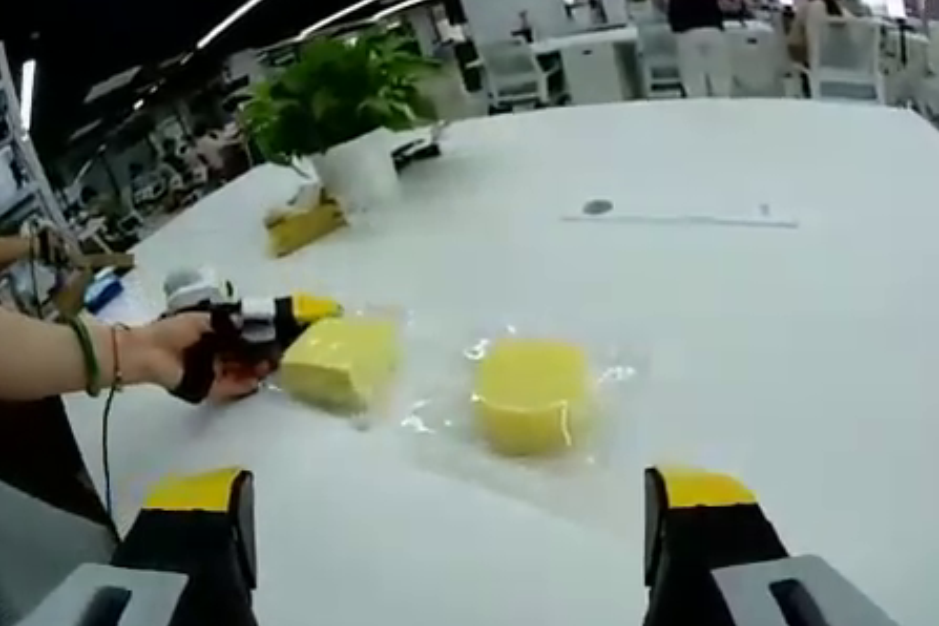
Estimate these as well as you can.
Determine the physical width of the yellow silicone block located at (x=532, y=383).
Approx. 7.6 cm.
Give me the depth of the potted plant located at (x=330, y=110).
Approx. 62.8 cm.
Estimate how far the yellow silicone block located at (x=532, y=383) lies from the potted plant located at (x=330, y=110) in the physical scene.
Approx. 53.5 cm.
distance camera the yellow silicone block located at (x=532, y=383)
Approx. 27.5 cm.
